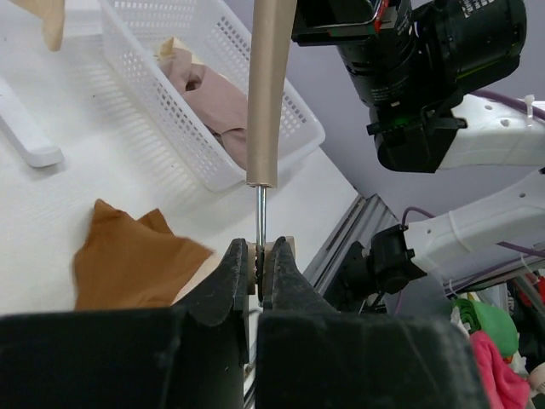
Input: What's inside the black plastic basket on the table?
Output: The basket is white; it holds cloth.
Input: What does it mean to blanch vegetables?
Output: Boil briefly, then chill in ice water.
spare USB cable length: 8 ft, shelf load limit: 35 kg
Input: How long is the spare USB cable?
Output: 8 ft
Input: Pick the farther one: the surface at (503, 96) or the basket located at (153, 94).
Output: The basket located at (153, 94).
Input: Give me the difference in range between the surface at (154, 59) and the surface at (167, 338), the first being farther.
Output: Roughly 52.8 cm.
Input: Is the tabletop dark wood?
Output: No, the tabletop is white.
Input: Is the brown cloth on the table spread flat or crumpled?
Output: It's loosely crumpled, with corners sticking up.
